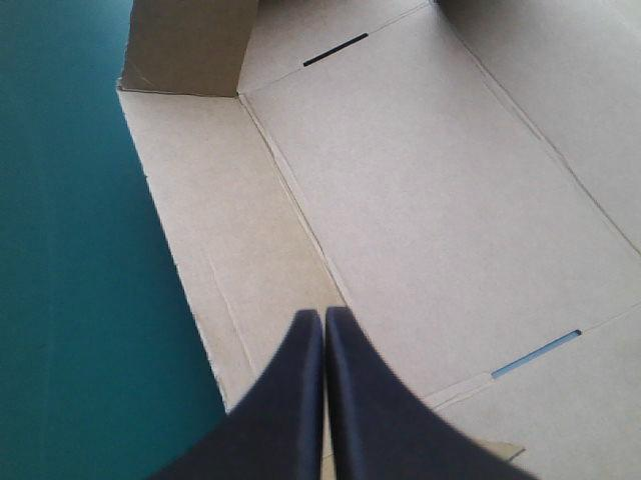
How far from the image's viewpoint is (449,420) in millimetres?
284

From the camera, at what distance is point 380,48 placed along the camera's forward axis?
0.411 m

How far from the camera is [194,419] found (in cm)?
30.8

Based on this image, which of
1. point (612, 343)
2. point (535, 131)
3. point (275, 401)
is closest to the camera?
point (275, 401)

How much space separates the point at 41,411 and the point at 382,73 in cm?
34.3

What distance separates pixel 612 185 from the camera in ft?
1.091

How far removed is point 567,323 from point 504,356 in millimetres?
43

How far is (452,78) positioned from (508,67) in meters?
0.043

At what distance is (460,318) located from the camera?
12.19 inches

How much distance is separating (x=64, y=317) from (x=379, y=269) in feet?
0.729

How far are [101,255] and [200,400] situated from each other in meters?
0.135

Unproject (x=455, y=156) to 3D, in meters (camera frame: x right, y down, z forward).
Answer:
(0.101, -0.043, 0.361)

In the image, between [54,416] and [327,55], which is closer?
[54,416]

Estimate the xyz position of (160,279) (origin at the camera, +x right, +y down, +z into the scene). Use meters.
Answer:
(-0.111, 0.046, 0.353)

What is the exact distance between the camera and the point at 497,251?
326 millimetres

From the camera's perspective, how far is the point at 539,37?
39.2 cm

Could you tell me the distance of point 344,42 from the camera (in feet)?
1.374

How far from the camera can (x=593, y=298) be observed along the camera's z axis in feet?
0.997

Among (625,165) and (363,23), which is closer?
(625,165)

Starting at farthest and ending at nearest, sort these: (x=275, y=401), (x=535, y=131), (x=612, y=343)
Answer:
(x=535, y=131), (x=612, y=343), (x=275, y=401)

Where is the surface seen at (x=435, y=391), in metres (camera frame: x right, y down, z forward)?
(0.070, 0.104, 0.293)

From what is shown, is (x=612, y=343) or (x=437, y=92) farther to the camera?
(x=437, y=92)

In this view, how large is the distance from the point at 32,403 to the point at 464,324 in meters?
0.283
